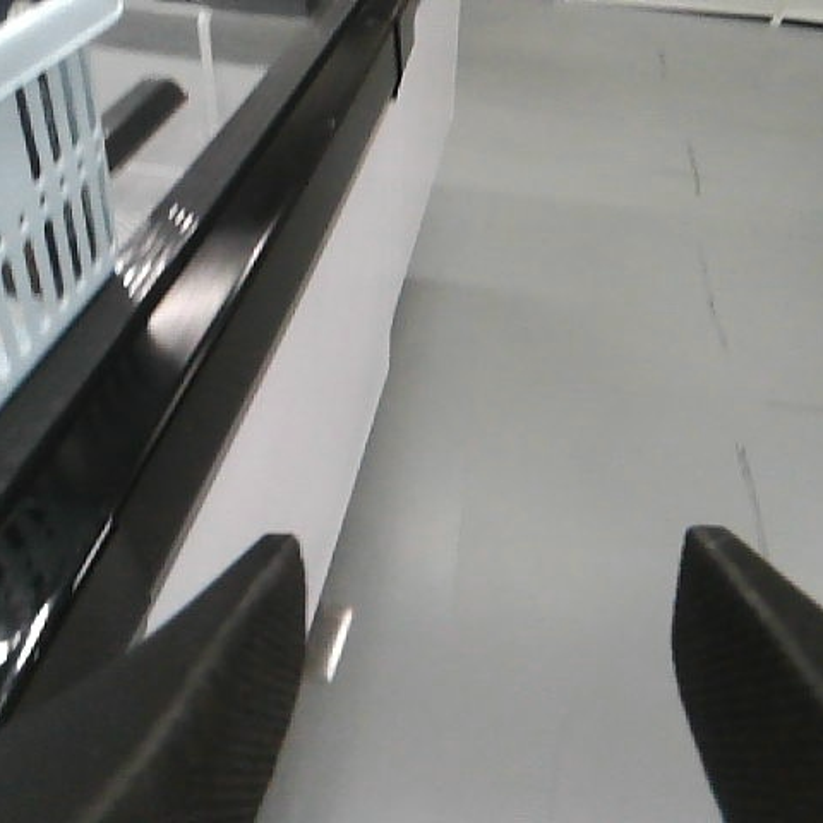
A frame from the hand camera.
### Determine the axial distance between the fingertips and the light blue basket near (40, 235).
246 mm.

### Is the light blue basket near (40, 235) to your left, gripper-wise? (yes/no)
Yes.

